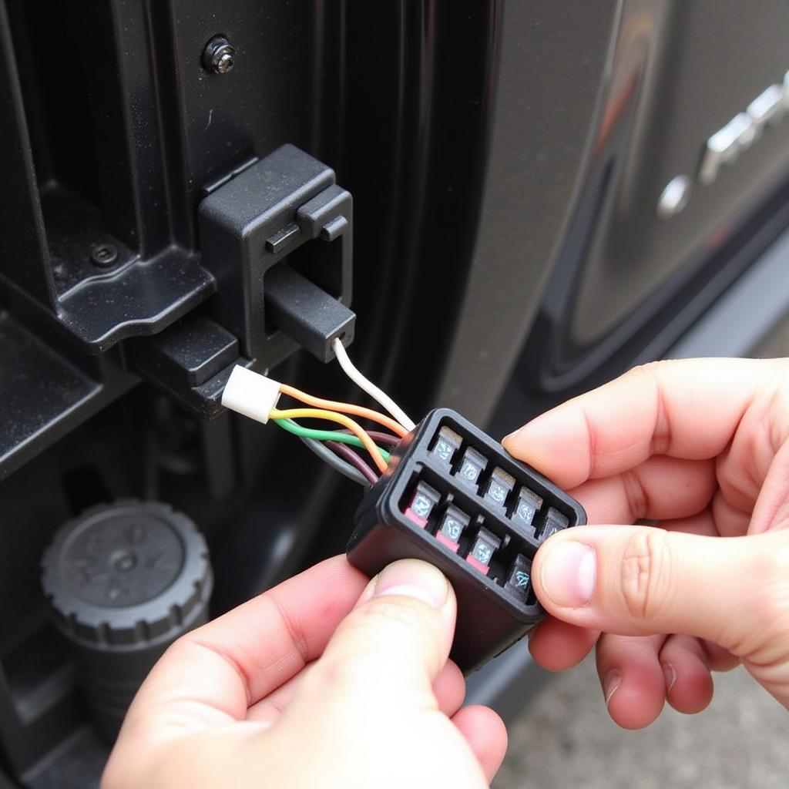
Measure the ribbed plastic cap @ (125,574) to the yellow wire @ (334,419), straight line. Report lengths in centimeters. 10.1 centimeters
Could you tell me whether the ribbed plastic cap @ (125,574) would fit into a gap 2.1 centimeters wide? No
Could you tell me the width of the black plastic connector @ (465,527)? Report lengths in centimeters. 5.0 centimeters
